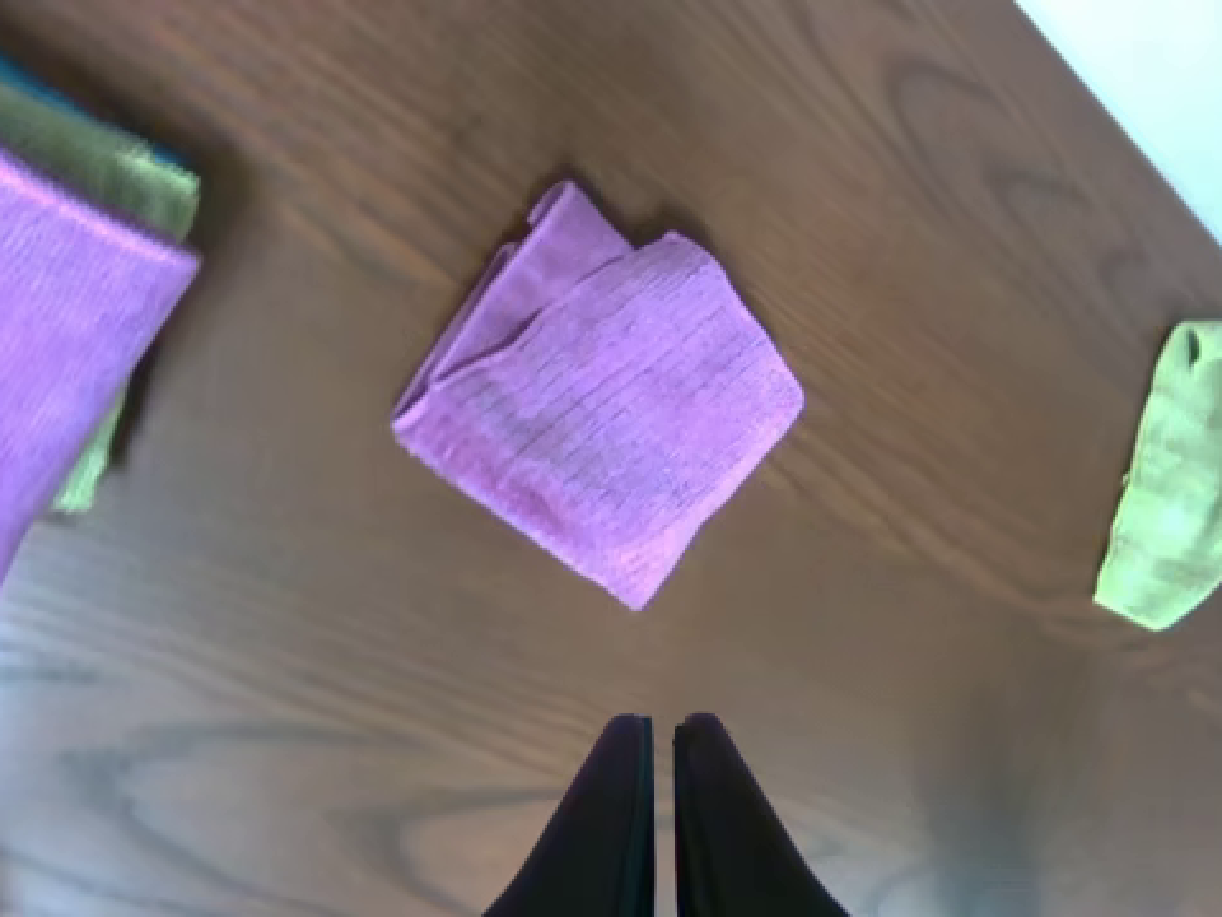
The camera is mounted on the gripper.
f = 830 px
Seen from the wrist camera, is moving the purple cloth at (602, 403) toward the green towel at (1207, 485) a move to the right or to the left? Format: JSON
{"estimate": "right"}

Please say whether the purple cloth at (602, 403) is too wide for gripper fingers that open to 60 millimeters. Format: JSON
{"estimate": true}

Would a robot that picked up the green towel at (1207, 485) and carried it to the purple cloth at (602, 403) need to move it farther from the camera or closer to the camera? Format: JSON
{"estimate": "closer"}

